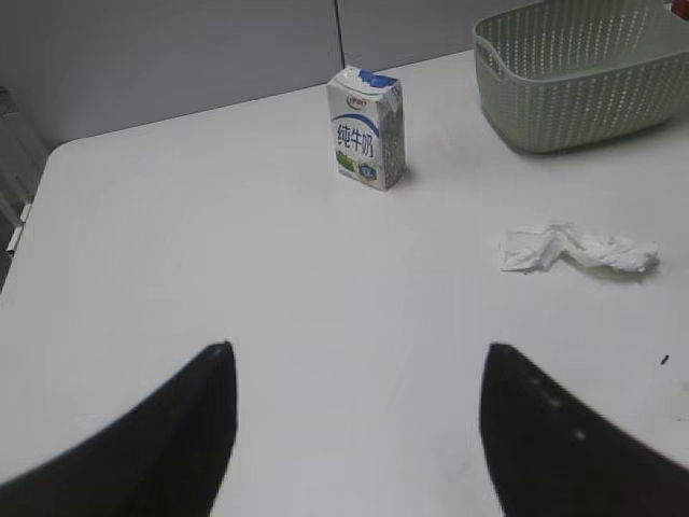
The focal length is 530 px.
<question>So how far is the surface at <464, 121> from the surface at <651, 93>?</question>
<answer>0.191 m</answer>
<question>Camera-wise, the surface at <651, 93> or the surface at <362, 472>, which is closer?</question>
<answer>the surface at <362, 472></answer>
<question>Check whether the distance from the camera to the surface at <307, 113> is below 0.5 m.</question>
<answer>no</answer>
<question>Estimate the true distance between the surface at <206, 249> and the surface at <156, 57>.</question>
<answer>0.298 m</answer>
<question>Distance, the surface at <145, 93> to the surface at <307, 113>?</question>
<answer>0.211 m</answer>
<question>So how far away from us is the surface at <145, 93> in this picture?</question>
<answer>0.681 m</answer>
<question>what is the distance from camera to the surface at <156, 57> minus the distance to the surface at <206, 249></question>
<answer>0.155 m</answer>
